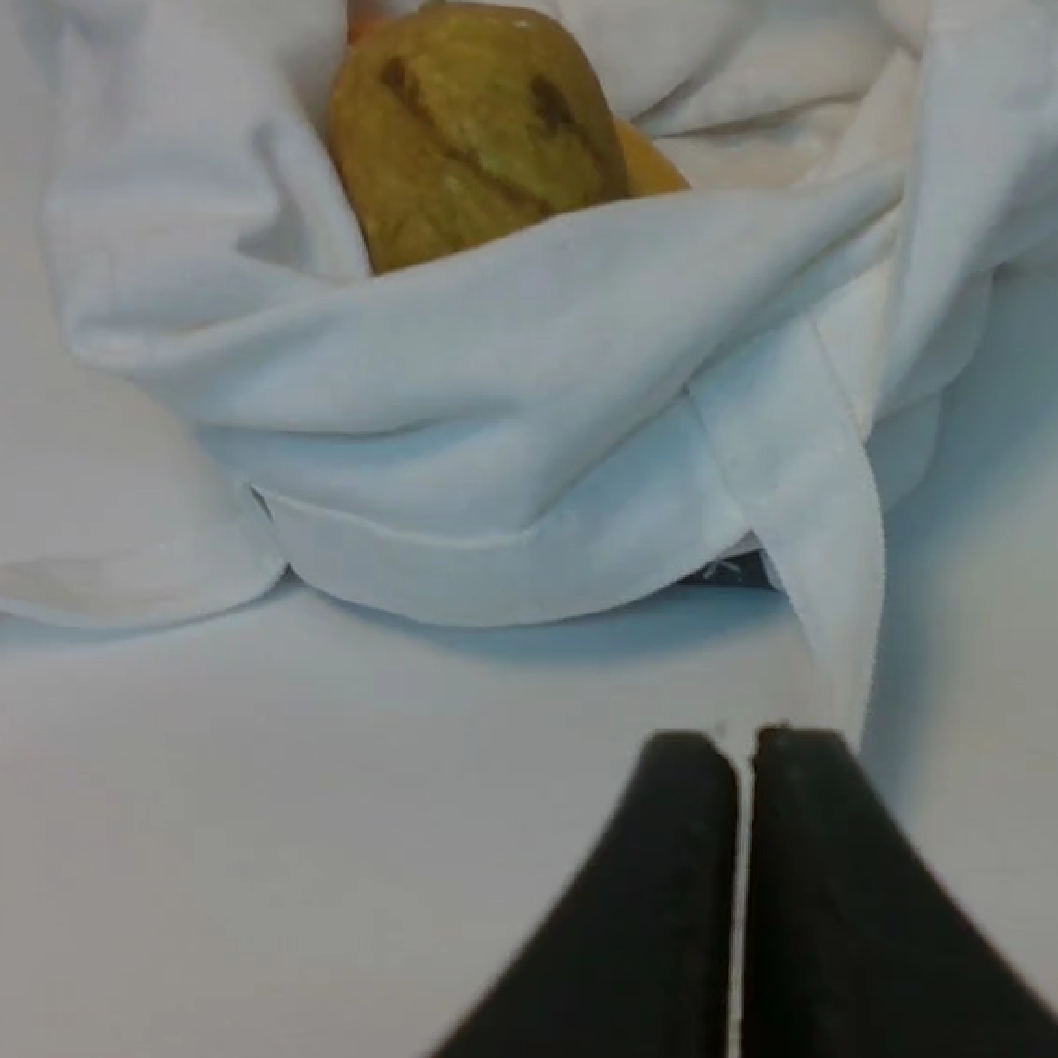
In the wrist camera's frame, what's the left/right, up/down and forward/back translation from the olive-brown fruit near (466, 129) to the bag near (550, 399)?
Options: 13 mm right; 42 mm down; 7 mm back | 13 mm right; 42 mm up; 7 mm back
13 mm right; 42 mm down; 7 mm back
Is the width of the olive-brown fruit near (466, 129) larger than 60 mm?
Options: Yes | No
No
